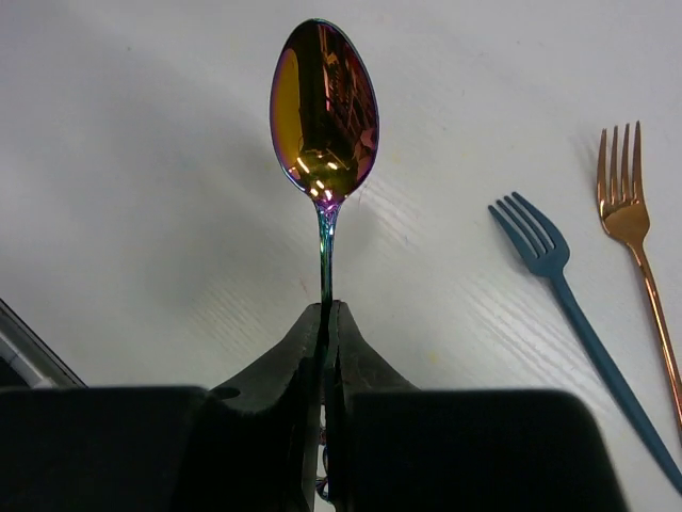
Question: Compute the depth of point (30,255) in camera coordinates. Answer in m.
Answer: 0.238 m or so.

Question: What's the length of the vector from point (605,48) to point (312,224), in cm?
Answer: That's roughly 18.6 cm.

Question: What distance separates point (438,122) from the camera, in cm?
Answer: Point (438,122) sits about 22.9 cm away.

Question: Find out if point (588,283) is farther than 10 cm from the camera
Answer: yes

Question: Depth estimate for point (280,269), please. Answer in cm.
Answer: About 22.8 cm from the camera.

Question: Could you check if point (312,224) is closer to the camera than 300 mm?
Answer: yes

